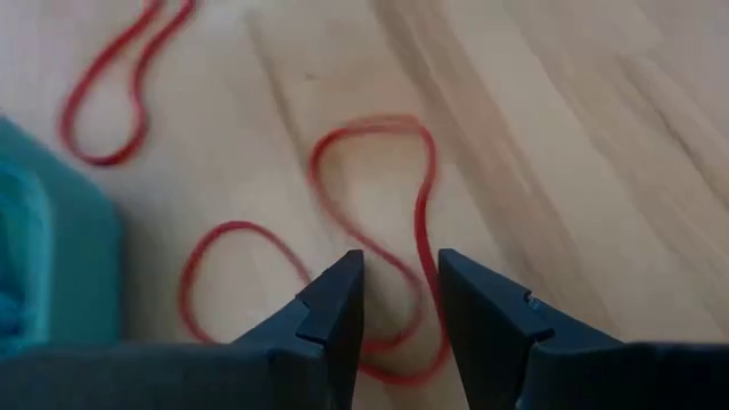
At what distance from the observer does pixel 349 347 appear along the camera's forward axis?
77 millimetres

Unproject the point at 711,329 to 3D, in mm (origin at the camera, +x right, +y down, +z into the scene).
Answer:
(95, 33, 101)

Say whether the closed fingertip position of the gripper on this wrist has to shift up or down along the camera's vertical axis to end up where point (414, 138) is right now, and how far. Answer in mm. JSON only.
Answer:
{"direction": "up", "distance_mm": 43}

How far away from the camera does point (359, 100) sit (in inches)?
5.10

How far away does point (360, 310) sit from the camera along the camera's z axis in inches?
3.56

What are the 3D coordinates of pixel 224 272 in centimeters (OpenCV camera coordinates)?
(-4.3, 1.9, 11.2)

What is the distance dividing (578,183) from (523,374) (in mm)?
78

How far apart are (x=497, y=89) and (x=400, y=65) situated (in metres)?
0.035

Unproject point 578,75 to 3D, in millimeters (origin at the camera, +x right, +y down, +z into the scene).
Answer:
(74, -47, 129)

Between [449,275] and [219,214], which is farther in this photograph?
[219,214]

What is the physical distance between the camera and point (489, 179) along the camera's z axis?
11.8cm

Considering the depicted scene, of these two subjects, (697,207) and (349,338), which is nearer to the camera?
(349,338)

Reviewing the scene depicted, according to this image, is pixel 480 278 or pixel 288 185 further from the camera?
pixel 288 185

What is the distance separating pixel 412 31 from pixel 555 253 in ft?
0.308

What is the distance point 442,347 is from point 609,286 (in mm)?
52

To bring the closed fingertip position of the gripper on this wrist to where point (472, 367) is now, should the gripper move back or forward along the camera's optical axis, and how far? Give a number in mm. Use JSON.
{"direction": "back", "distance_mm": 29}

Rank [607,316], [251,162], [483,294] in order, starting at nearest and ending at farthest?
1. [483,294]
2. [607,316]
3. [251,162]

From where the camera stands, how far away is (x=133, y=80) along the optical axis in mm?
137

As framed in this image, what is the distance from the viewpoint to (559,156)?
120 millimetres

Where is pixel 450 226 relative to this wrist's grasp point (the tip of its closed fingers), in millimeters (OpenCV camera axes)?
(15, -14, 4)

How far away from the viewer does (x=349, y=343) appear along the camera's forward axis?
7.7cm

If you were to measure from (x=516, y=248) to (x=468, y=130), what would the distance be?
4.2cm

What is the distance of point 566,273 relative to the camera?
108 millimetres

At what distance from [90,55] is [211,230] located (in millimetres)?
91

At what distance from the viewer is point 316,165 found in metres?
0.122

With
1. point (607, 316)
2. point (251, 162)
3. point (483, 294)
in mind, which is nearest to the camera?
point (483, 294)

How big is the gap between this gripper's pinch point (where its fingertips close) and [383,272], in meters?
0.005
